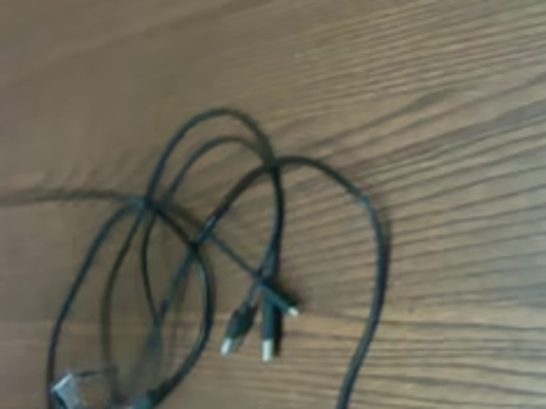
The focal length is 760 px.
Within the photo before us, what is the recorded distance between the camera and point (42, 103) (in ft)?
2.197

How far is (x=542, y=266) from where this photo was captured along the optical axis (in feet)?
1.209

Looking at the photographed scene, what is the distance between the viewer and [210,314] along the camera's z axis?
1.725 ft

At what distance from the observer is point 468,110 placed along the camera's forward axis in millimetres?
402

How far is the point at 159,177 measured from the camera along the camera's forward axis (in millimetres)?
569

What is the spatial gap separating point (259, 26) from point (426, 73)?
13.8 cm

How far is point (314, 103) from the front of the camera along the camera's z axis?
1.560 feet

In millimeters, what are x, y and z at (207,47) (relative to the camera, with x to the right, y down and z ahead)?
(-43, -110, 544)

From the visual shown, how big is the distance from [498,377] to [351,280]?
0.350 ft

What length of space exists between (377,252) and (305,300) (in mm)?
61

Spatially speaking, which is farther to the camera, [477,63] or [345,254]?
[345,254]

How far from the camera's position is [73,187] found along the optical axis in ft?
2.084

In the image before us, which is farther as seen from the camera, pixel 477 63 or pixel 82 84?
pixel 82 84

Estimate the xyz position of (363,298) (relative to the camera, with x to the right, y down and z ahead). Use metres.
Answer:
(0.054, 0.055, 0.443)

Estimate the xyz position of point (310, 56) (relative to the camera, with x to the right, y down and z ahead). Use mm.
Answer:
(25, -93, 481)

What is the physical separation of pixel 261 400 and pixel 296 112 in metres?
0.183

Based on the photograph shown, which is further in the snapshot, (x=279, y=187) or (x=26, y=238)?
(x=26, y=238)

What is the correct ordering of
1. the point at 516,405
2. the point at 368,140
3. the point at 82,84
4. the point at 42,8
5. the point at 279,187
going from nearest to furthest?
the point at 516,405
the point at 368,140
the point at 279,187
the point at 82,84
the point at 42,8

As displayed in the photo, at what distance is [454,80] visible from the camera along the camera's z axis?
0.408 meters

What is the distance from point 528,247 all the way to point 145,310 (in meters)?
0.297

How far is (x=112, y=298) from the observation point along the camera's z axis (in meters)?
0.594

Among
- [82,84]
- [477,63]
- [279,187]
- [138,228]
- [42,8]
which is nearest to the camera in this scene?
[477,63]

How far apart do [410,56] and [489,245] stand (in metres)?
0.120
